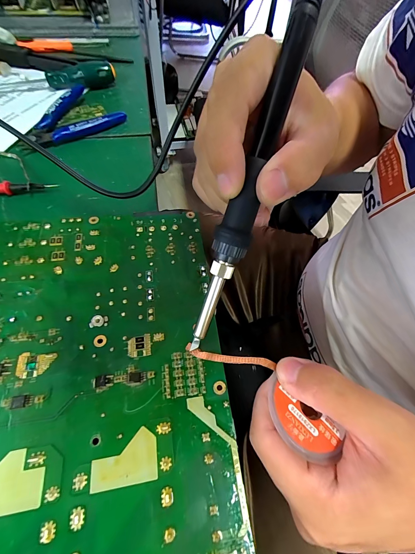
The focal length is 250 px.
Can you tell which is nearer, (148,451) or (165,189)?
(148,451)

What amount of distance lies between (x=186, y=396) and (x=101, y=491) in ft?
0.192

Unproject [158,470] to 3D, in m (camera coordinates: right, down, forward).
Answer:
(-0.025, 0.100, 0.130)

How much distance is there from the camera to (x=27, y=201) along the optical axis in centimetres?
26.6

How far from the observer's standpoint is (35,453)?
13.3cm

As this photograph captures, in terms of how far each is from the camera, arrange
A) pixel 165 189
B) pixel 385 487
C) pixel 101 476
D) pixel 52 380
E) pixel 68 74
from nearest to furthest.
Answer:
pixel 385 487
pixel 101 476
pixel 52 380
pixel 68 74
pixel 165 189

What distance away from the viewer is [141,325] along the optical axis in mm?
169

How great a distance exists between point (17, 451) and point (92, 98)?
403 mm

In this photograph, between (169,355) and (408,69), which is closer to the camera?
(169,355)

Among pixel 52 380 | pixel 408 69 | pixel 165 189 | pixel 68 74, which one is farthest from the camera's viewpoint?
pixel 165 189

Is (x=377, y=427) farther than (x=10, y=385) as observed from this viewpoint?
No

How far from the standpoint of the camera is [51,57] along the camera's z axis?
0.385m

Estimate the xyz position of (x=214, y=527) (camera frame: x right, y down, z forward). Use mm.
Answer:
(4, 121, 120)

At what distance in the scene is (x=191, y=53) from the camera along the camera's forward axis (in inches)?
83.18

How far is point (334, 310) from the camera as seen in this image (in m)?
0.281

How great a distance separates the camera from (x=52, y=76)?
0.346 metres

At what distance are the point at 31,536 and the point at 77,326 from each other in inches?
3.92

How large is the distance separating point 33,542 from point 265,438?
11.6 cm

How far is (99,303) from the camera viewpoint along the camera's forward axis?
0.576 ft

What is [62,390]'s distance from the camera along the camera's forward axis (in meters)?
0.147

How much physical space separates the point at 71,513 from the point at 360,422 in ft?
0.477

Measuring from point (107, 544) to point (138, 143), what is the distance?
0.352 m

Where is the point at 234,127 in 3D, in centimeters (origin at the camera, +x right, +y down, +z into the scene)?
(1.2, -6.7, 11.4)
